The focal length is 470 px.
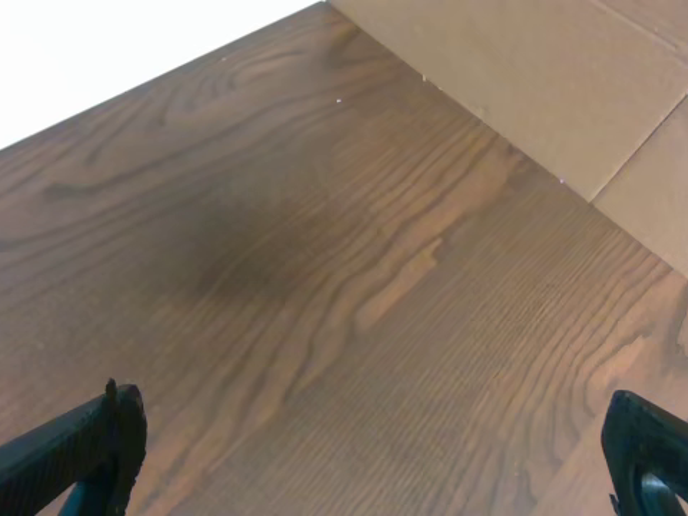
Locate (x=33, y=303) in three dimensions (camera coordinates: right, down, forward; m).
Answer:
(-0.241, 0.035, 0.376)

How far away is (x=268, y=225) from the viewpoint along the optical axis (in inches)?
16.81

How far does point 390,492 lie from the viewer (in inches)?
12.92

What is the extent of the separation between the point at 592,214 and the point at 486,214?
0.117 m

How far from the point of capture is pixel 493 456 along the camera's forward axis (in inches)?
13.58

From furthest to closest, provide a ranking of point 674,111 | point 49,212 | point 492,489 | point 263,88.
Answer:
1. point 263,88
2. point 49,212
3. point 674,111
4. point 492,489

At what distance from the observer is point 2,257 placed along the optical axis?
0.393m

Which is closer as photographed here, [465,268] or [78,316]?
[78,316]

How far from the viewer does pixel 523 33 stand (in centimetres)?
41.7

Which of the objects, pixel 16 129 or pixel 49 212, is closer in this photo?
pixel 49 212

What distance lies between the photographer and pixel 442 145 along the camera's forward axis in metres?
0.493

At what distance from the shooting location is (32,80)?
16.67 inches

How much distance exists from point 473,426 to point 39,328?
1.118ft

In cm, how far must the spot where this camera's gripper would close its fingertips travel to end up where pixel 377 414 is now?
27.3

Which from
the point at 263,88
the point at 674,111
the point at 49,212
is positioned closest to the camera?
the point at 674,111

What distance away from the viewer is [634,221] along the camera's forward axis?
44.5 cm

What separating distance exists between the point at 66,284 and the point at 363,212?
255 millimetres

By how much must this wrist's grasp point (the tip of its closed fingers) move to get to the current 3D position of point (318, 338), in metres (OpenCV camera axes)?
(-0.025, 0.031, 0.284)

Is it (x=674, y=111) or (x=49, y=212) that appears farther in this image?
(x=49, y=212)

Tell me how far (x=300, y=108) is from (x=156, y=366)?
0.970 ft

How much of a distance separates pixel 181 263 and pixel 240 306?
65 mm

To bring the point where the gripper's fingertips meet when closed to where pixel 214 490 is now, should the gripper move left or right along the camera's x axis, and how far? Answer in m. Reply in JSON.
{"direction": "left", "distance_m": 0.093}

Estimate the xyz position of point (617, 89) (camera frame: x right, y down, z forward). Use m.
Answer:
(0.235, -0.145, 0.383)

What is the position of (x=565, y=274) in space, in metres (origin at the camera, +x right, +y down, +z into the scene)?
(0.210, 0.016, 0.427)

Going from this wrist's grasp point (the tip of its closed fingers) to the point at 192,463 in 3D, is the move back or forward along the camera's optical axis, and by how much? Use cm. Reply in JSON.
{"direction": "forward", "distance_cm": 23.4}

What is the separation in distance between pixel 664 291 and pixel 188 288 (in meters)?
0.438

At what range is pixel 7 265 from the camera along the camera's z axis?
1.278 ft
